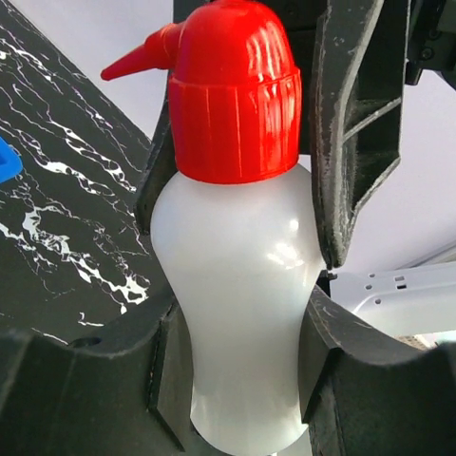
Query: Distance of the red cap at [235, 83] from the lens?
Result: Its depth is about 3.1 inches.
